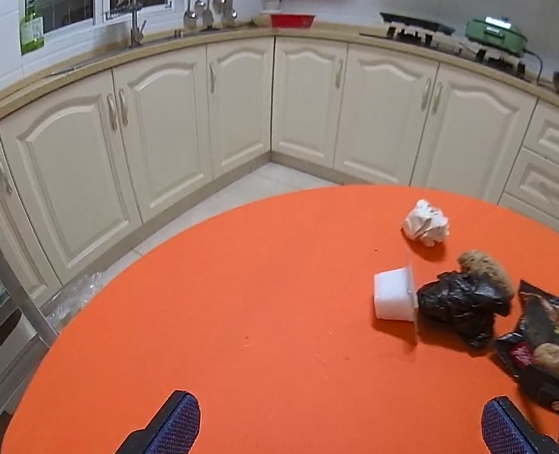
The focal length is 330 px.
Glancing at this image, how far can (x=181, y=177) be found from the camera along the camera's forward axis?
5.028 feet

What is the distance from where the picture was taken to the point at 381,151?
1.604 meters

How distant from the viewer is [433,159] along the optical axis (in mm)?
1440

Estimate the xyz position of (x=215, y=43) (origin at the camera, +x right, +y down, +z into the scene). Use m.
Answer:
(-0.310, -0.822, 1.373)

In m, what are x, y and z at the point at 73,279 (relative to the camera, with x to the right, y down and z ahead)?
(-0.837, 0.160, 1.213)

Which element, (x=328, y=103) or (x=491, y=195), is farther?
(x=328, y=103)

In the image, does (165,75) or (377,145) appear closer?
(165,75)

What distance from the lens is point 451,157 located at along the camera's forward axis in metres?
1.376

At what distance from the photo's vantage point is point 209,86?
1.449m

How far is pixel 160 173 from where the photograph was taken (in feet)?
4.684

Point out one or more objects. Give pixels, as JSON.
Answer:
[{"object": "small tub", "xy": [395, 296]}, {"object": "round orange table", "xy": [256, 356]}]

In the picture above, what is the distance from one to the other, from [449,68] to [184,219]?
133.0cm

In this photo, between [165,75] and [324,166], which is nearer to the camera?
[165,75]

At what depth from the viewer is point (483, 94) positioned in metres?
1.153

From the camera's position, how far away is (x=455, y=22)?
1470mm

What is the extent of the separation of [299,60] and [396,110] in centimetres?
57.0

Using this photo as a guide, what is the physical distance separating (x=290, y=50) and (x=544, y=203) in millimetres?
1408

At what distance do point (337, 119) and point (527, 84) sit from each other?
91.3 cm
